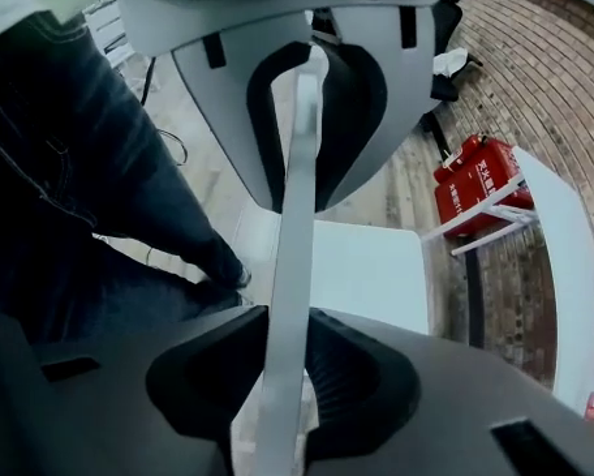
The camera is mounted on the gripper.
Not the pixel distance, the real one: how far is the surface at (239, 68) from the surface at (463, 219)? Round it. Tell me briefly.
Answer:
Measured point to point, the surface at (239, 68) and the surface at (463, 219) are 90 centimeters apart.
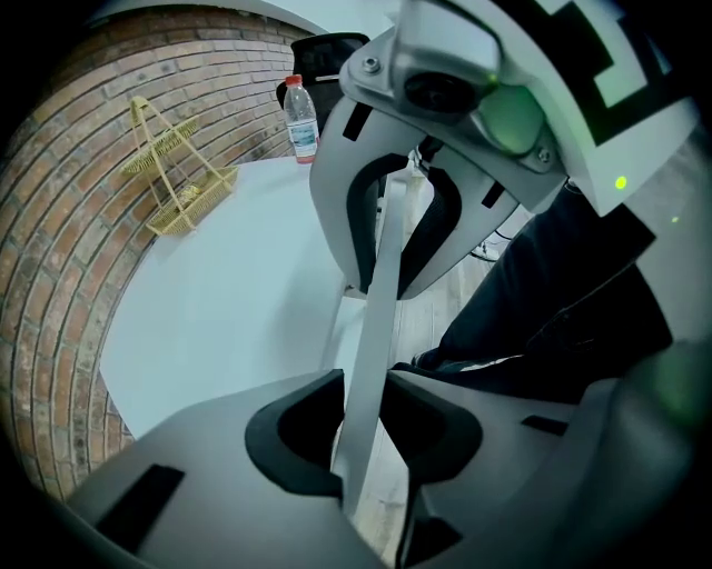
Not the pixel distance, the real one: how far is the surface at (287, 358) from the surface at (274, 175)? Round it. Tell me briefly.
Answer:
Measured point to point, the surface at (287, 358) and the surface at (274, 175) are 45 centimeters apart.
